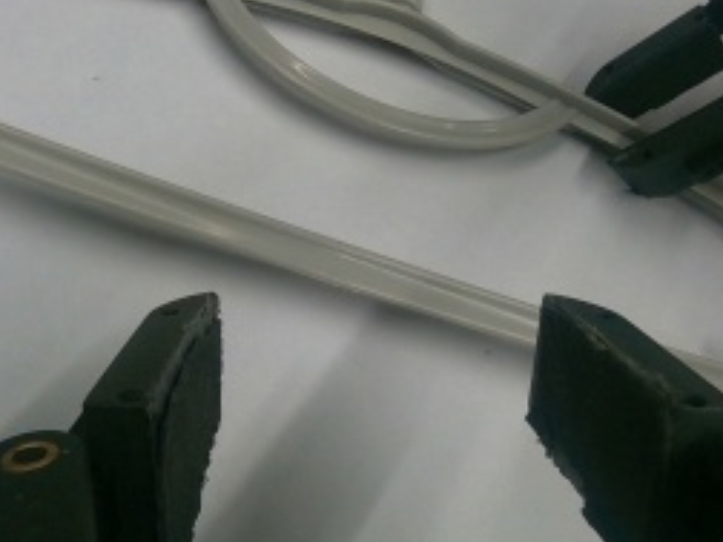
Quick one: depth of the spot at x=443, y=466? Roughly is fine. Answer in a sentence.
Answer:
Judging by eye, the spot at x=443, y=466 is 0.14 metres from the camera.
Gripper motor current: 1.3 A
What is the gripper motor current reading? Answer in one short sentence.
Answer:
The gripper motor current is 1.3 A.
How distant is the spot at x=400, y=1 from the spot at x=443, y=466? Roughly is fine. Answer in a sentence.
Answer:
The straight-line distance between the spot at x=443, y=466 and the spot at x=400, y=1 is 0.16 metres.
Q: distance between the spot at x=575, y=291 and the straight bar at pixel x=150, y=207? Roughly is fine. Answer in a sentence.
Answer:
A straight line from the spot at x=575, y=291 to the straight bar at pixel x=150, y=207 would be 0.12 metres long.
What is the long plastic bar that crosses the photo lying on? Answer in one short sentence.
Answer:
The long plastic bar is lying on a flat, plain surface.
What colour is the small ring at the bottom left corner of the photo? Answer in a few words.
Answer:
Brass or gold-brown
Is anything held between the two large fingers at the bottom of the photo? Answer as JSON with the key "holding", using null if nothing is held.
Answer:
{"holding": null}
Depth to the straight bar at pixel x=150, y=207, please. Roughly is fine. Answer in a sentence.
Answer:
The z-distance from the camera to the straight bar at pixel x=150, y=207 is 0.15 metres.
